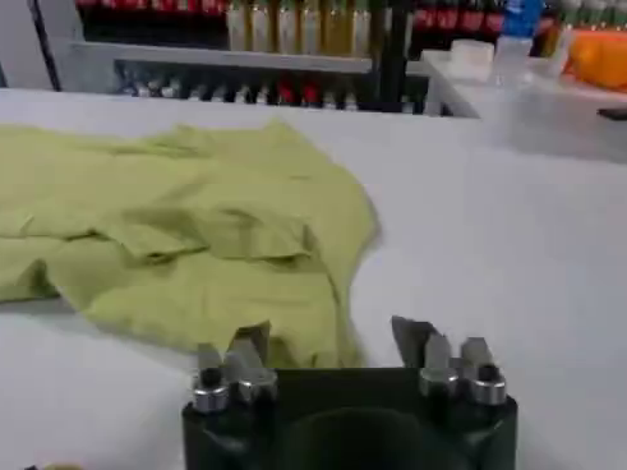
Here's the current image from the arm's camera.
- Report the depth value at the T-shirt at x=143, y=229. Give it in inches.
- 12.9 in
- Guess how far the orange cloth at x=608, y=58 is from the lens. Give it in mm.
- 839 mm
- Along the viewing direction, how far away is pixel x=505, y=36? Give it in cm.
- 78.9 cm
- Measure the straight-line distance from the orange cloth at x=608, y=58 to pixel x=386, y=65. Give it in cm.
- 53.2 cm
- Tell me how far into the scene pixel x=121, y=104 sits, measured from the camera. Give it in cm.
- 61.7 cm
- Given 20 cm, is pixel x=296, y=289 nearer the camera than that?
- no
